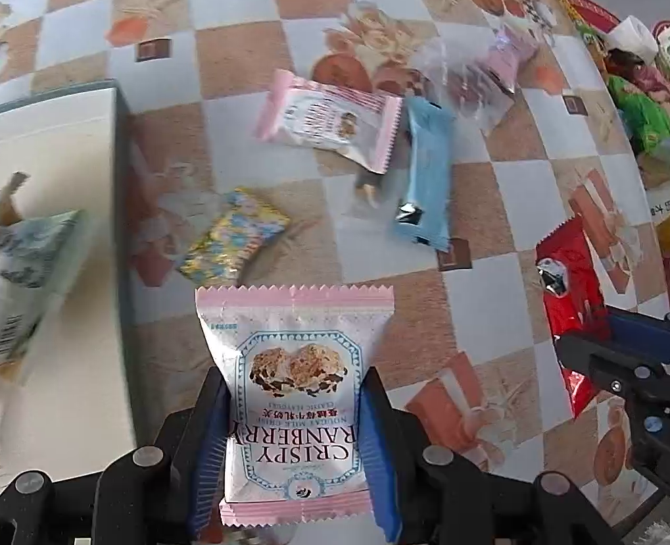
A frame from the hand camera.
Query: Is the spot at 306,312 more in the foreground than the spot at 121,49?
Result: yes
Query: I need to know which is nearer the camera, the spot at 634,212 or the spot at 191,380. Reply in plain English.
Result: Pretty sure it's the spot at 191,380.
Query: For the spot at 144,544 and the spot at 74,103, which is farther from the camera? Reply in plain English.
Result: The spot at 74,103 is deeper.
